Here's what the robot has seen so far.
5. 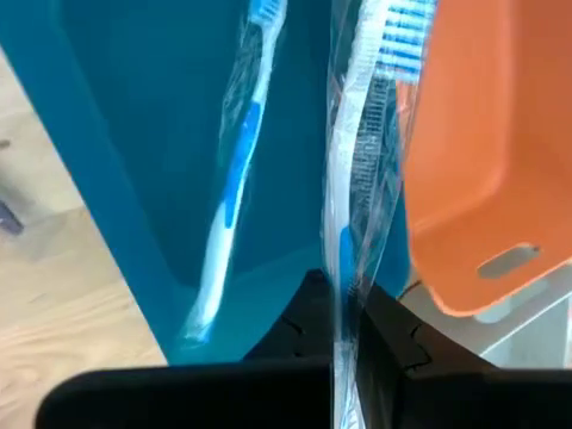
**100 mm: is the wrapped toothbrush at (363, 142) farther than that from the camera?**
no

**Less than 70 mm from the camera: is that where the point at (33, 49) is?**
no

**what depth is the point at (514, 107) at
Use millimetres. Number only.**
260

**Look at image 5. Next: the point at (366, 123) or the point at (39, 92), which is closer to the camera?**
point at (366, 123)

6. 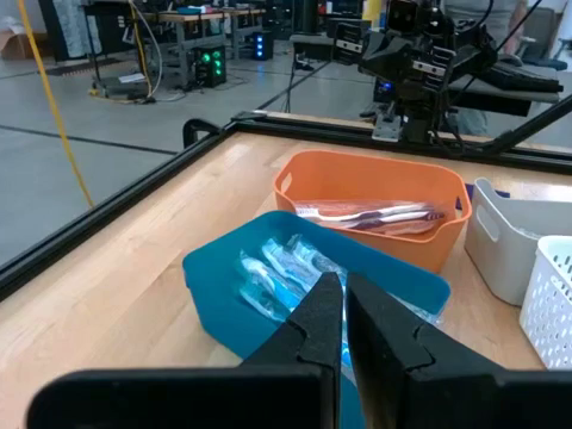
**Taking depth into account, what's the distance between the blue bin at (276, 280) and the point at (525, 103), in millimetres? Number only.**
1019

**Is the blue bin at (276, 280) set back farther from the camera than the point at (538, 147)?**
no

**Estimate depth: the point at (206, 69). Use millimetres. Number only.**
4846

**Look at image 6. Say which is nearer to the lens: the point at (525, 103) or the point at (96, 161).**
point at (525, 103)

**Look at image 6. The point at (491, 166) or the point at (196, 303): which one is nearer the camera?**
point at (196, 303)

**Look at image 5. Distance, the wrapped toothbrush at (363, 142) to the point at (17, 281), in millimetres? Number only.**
193

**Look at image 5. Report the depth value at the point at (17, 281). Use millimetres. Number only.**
196

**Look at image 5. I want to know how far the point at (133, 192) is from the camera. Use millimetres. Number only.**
196

